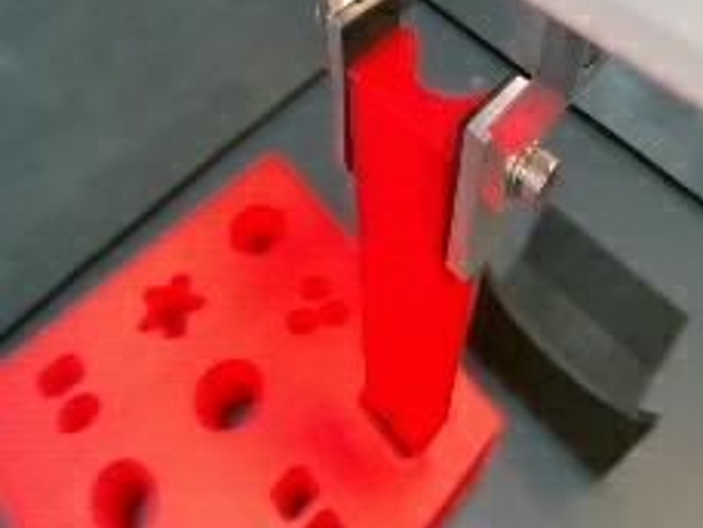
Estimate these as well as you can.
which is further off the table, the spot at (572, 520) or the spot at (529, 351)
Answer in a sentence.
The spot at (529, 351) is higher.
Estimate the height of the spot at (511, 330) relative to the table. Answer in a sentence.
It's 4.8 centimetres up.
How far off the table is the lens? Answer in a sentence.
The camera is at 31.4 centimetres.
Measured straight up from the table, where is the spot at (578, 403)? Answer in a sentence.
Its height is 4.2 centimetres.
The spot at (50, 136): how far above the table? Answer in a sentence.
Its height is 6.0 centimetres.
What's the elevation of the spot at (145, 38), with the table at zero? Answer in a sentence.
Its height is 7.2 centimetres.
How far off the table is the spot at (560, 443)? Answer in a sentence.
It's 0.0 centimetres up.
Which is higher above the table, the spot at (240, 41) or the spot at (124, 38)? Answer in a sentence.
The spot at (124, 38) is higher.
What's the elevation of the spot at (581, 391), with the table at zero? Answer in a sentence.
It's 5.2 centimetres up.
